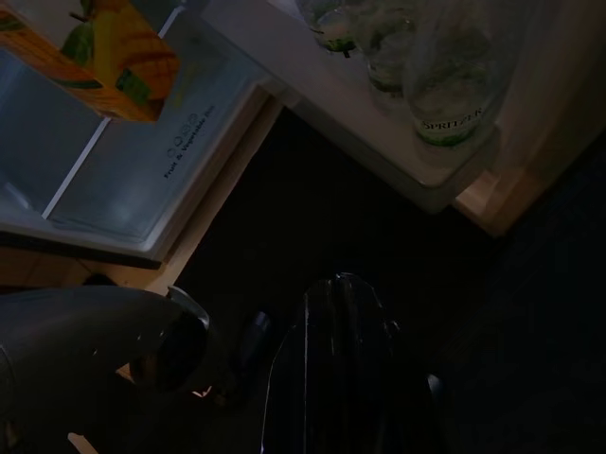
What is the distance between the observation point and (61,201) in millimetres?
578

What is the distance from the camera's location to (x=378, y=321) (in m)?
0.081

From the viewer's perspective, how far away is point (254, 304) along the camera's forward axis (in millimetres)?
756

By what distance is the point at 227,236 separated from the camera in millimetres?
788

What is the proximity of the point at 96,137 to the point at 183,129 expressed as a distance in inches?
6.60

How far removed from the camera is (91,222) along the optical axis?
657 mm

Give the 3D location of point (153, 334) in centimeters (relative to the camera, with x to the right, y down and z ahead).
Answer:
(-14.8, 11.1, 37.8)

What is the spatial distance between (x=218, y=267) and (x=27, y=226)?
34.5cm

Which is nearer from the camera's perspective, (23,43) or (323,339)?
(323,339)

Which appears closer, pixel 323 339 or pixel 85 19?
pixel 323 339

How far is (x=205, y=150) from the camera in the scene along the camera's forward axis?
74.8cm

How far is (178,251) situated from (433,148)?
634 mm

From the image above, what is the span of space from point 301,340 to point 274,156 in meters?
0.740

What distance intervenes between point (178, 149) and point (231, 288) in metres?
0.288

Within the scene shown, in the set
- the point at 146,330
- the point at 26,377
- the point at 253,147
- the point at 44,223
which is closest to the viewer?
the point at 26,377

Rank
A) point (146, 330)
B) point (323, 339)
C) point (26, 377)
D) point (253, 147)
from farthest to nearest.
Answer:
point (253, 147)
point (146, 330)
point (26, 377)
point (323, 339)

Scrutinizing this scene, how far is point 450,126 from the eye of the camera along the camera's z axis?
262mm

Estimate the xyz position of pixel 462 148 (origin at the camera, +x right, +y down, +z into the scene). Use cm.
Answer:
(11.9, -5.5, 28.9)

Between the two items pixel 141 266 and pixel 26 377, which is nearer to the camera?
pixel 26 377

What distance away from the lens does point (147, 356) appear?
39.1 centimetres

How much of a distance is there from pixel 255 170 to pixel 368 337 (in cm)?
75.3

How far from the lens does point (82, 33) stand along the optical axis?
25.1 centimetres

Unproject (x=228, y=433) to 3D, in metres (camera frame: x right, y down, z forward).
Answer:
(-0.140, 0.394, 0.710)
